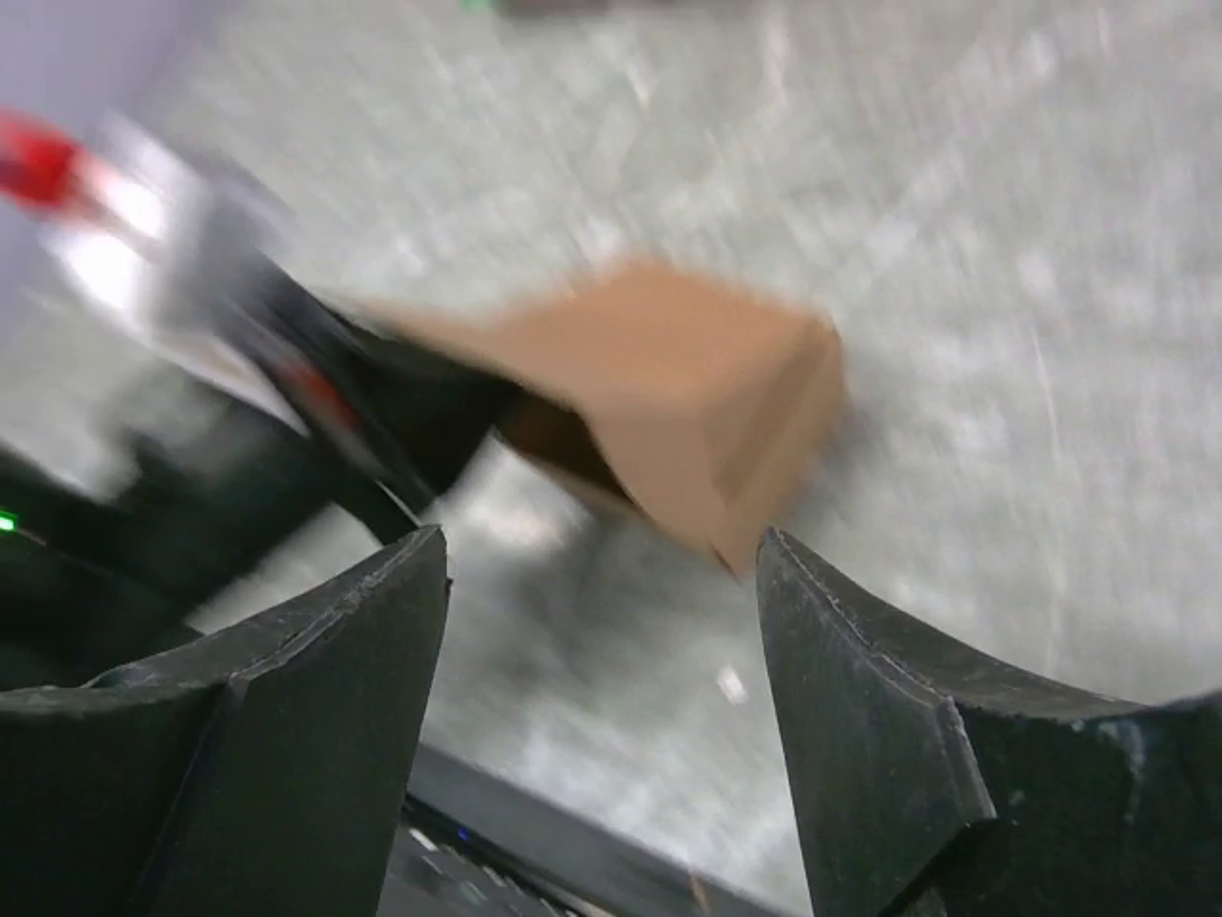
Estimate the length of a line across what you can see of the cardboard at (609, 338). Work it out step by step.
True span ≈ 10.2 cm
Edge pixels: (546, 471), (647, 261)
Span in pixels = √((647 − 546)² + (471 − 261)²) = 233 px
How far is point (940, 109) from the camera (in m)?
0.40
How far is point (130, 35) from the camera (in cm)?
70.2
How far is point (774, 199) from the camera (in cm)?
41.0
